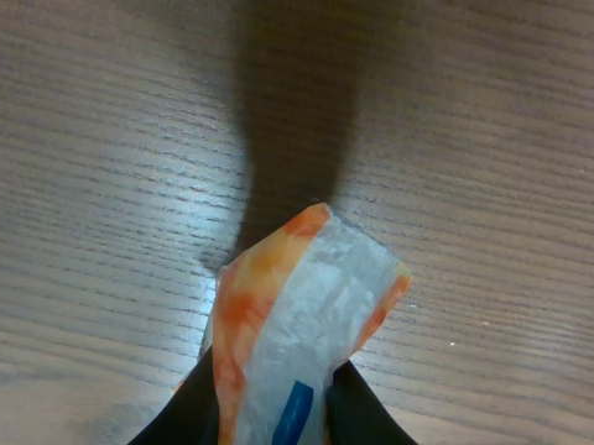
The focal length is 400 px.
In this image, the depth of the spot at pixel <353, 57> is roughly 11.9 cm.
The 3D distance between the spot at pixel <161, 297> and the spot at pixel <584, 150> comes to 15.5 cm.
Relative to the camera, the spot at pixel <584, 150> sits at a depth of 13.2 cm.
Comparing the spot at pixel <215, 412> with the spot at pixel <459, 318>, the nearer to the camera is the spot at pixel <215, 412>.
